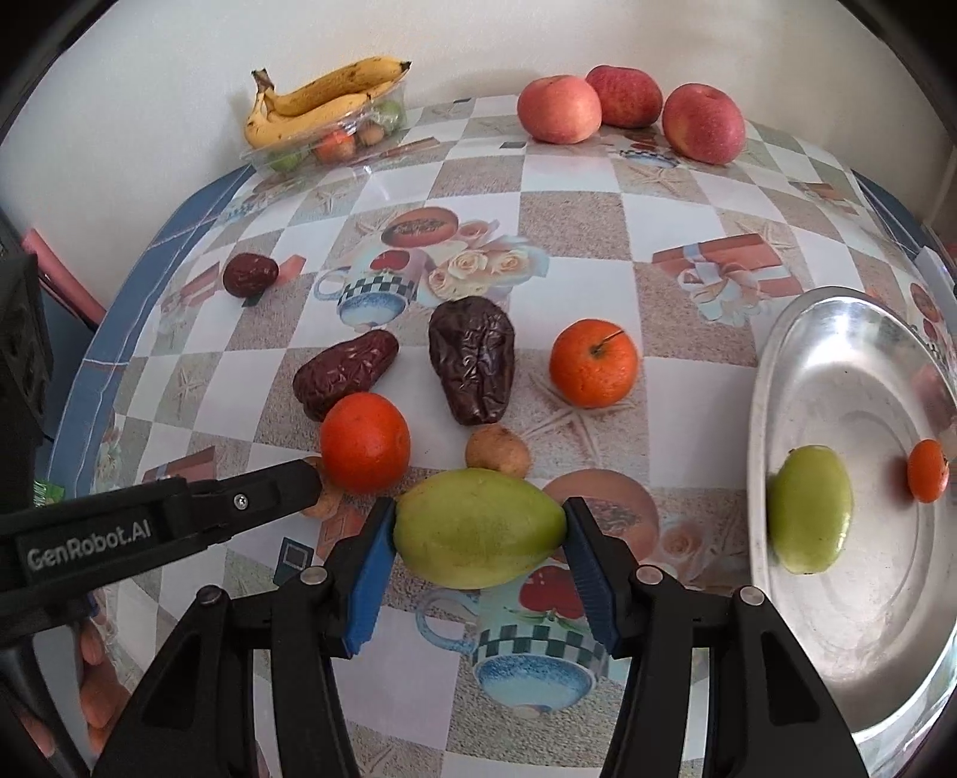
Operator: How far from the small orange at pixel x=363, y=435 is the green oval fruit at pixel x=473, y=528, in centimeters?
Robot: 6 centimeters.
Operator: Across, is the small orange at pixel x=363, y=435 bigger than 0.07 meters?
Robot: Nope.
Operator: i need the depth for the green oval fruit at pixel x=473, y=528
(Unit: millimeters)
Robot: 97 millimeters.
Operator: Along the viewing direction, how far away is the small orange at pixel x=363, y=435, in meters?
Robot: 0.13 meters.
